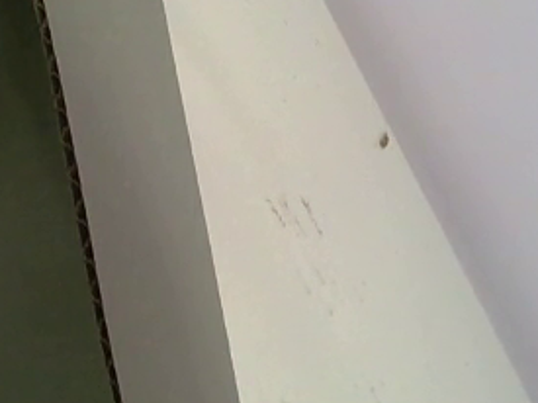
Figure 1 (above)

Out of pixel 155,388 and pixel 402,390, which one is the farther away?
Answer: pixel 402,390
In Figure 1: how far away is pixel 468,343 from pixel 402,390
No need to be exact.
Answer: 12 cm
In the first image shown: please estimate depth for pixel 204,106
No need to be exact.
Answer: 32 cm
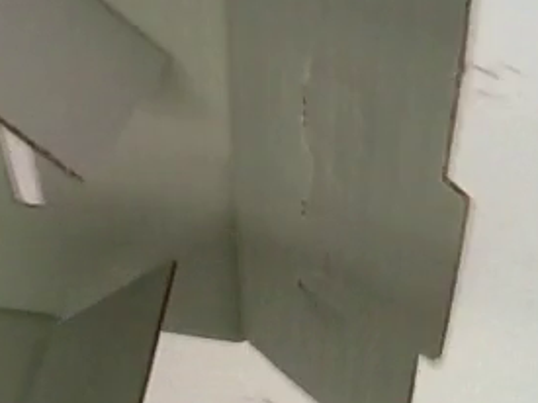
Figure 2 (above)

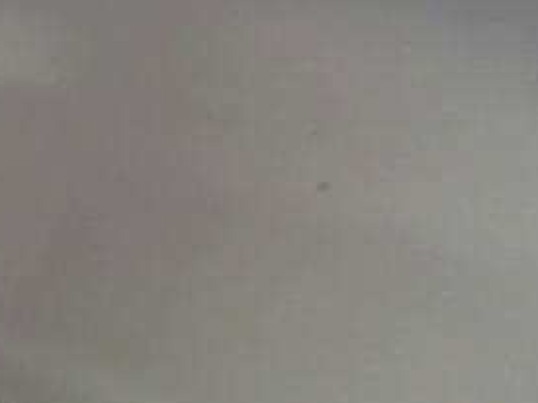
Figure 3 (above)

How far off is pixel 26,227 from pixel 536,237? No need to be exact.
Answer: 20 cm
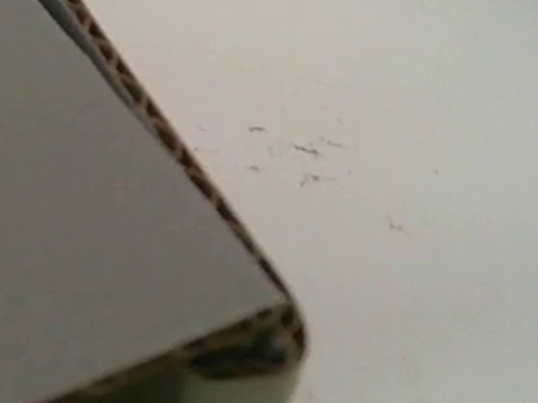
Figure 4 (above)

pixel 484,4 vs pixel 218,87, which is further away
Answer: pixel 484,4
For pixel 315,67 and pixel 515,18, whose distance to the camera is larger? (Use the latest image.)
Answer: pixel 515,18
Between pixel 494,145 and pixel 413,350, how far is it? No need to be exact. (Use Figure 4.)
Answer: 14 cm
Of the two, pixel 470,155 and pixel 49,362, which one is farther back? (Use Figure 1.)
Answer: pixel 470,155
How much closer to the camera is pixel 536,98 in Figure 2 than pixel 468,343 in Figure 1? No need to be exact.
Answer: 9 cm
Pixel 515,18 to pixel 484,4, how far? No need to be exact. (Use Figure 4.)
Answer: 2 cm
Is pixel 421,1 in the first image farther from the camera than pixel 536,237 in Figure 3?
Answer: yes
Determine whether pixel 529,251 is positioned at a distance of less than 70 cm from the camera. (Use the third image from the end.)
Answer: yes
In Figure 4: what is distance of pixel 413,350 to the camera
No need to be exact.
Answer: 33 cm
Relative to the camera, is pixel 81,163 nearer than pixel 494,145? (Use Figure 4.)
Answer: yes
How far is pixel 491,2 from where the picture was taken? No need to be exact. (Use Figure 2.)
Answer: 44 cm
